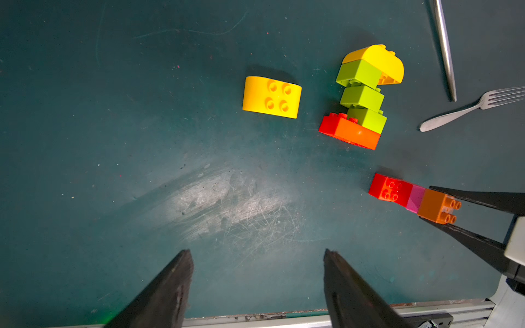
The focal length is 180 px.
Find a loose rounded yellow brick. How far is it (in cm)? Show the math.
Position in the image: (271, 96)
Opposite edges: (244, 92), (299, 101)
Size in pixels = sqrt((299 - 244)**2 + (101 - 92)**2) = 56 px
True size ~ 5.9 cm
Distance from the camera = focal length * true size / size in pixels = 180 * 5.9 / 56 = 19.0 cm
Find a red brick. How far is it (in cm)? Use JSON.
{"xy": [388, 189], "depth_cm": 26.7}
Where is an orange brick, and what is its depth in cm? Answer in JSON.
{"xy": [438, 208], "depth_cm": 21.2}
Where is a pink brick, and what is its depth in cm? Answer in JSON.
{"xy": [414, 198], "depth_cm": 24.2}
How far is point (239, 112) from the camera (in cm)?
19.9
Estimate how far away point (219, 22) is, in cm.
17.4
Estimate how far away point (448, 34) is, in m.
0.257
